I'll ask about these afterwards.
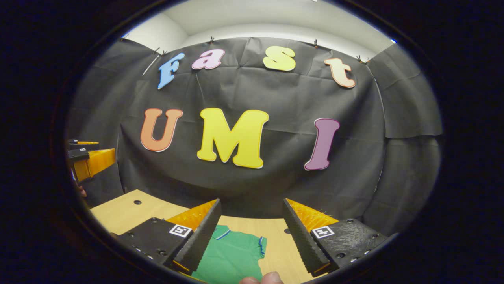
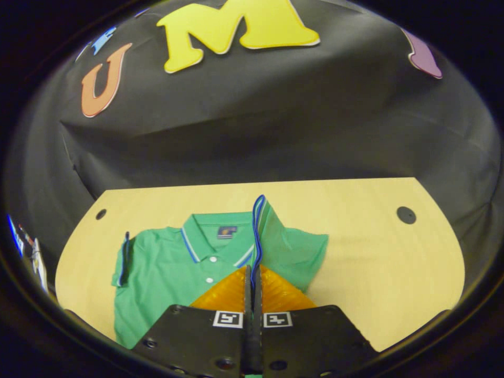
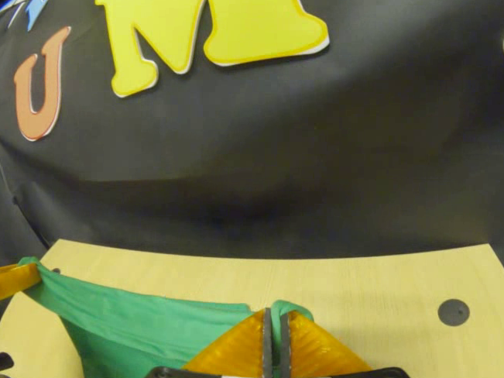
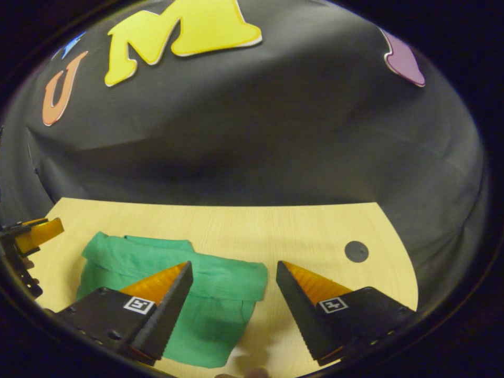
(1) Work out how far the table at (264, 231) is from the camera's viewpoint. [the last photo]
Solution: 0.310 meters.
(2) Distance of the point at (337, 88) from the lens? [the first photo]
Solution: 0.609 meters.
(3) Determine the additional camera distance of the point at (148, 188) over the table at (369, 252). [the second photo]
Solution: 0.254 meters.
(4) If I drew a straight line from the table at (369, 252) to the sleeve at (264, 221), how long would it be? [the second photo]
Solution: 0.204 meters.
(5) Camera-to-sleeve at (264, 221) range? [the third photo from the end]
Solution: 0.183 meters.
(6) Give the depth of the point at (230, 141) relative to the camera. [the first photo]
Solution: 0.608 meters.
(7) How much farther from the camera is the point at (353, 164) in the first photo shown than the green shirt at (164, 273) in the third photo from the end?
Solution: 0.355 meters.
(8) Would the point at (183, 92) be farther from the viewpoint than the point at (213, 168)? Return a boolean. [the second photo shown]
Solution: False
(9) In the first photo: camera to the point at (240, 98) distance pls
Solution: 0.619 meters.
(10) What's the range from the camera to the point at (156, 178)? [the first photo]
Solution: 0.606 meters.
